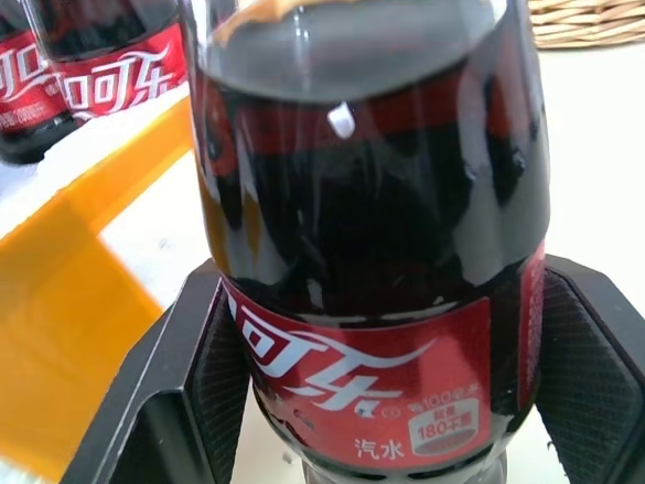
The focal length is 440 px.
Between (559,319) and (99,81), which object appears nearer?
(559,319)

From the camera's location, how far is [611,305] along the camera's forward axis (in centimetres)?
6.6

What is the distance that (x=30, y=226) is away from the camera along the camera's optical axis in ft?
0.28

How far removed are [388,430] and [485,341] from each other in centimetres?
1.8

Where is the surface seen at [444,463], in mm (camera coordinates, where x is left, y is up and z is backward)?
(-18, -33, -66)

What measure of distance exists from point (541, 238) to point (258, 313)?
0.135 ft

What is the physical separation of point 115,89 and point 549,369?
0.426 feet

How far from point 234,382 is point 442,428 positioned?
1.32 inches

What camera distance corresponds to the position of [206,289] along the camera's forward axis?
72 millimetres

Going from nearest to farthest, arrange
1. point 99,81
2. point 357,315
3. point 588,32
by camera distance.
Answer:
point 357,315, point 99,81, point 588,32

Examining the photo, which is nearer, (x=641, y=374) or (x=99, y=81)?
(x=641, y=374)

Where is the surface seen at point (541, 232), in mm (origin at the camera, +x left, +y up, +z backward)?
(-31, 1, -61)

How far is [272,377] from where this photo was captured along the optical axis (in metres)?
0.07

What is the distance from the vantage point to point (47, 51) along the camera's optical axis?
0.411 ft

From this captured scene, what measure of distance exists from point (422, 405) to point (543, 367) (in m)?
0.03

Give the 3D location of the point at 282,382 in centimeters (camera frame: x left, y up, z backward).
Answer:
(0.6, -2.1, -6.4)

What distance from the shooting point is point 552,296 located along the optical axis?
0.07 meters

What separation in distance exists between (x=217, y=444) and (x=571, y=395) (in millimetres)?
56

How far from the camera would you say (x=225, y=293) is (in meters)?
0.07

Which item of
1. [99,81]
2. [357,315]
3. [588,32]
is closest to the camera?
[357,315]

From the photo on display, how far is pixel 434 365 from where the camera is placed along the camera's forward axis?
0.06m

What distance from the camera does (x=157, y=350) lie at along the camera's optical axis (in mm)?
63
